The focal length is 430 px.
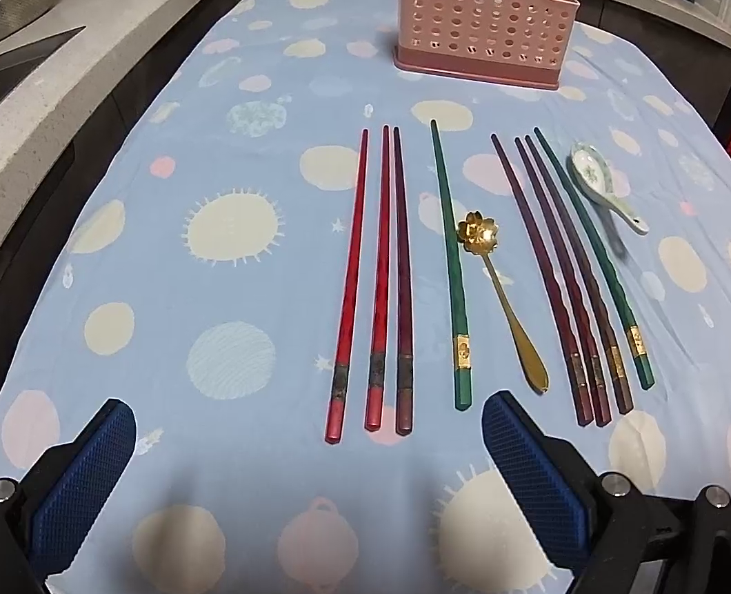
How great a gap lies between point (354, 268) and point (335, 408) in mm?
86

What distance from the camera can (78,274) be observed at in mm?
235

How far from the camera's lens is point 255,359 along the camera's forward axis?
0.705 ft

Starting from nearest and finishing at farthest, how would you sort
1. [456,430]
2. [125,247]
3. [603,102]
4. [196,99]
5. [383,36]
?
[456,430], [125,247], [196,99], [603,102], [383,36]

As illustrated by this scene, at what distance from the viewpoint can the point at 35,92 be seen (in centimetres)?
27.9

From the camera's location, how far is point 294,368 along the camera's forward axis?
8.39 inches

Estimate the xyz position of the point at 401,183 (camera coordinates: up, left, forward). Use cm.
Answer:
(7.9, -2.6, 29.0)

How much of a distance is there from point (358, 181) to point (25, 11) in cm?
75.3

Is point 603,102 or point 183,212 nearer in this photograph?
point 183,212

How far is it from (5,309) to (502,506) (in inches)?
13.49

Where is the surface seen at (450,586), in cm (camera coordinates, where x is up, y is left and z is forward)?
(-12.9, -4.3, 15.5)

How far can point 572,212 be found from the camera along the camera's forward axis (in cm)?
28.5

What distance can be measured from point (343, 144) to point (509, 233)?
0.143 meters

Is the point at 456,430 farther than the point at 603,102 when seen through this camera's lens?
No

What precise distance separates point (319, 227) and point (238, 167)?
0.087 metres

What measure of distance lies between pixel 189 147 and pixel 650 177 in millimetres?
410

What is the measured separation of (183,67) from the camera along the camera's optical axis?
1.307 feet

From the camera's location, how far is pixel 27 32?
1.427ft

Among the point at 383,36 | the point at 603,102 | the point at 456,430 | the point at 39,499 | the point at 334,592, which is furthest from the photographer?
the point at 383,36

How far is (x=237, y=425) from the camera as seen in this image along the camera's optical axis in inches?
7.65

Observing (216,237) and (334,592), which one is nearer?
(334,592)

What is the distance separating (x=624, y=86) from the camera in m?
0.421

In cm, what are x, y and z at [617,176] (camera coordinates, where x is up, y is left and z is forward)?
(9.9, -22.5, 31.4)
